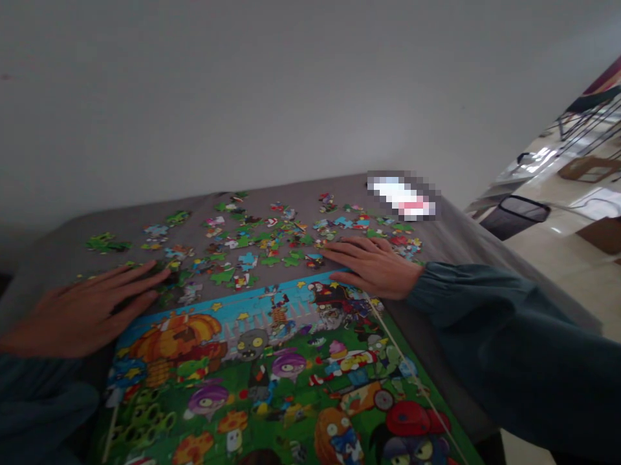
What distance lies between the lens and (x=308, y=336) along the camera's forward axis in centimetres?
23.9

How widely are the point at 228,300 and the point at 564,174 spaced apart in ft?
9.313

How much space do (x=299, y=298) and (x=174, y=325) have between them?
0.146m

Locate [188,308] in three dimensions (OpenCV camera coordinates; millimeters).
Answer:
(-148, 125, 271)

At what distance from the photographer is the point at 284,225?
37.1 cm

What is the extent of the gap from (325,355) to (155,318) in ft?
0.678

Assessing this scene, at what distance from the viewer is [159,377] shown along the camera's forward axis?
0.725 ft

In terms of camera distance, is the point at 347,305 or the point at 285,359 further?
the point at 347,305

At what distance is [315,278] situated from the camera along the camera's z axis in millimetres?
294

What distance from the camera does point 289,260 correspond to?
321 mm

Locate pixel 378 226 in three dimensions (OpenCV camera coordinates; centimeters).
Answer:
(12.3, -1.5, 36.2)

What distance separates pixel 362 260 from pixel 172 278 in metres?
0.265

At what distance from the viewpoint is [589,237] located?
43.77 inches

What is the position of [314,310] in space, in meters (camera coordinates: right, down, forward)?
(0.006, 0.132, 0.263)

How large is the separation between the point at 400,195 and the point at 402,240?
147 millimetres

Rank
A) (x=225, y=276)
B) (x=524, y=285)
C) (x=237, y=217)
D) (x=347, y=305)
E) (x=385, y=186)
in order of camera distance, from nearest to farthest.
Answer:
(x=524, y=285)
(x=347, y=305)
(x=225, y=276)
(x=237, y=217)
(x=385, y=186)

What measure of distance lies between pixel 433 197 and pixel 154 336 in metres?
0.515

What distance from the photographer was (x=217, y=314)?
263mm

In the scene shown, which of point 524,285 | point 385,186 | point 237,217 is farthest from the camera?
point 385,186

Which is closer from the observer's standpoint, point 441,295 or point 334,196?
point 441,295

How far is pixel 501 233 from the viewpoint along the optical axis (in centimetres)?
107.5

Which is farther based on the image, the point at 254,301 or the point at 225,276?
the point at 225,276

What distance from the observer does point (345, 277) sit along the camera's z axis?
0.272 metres
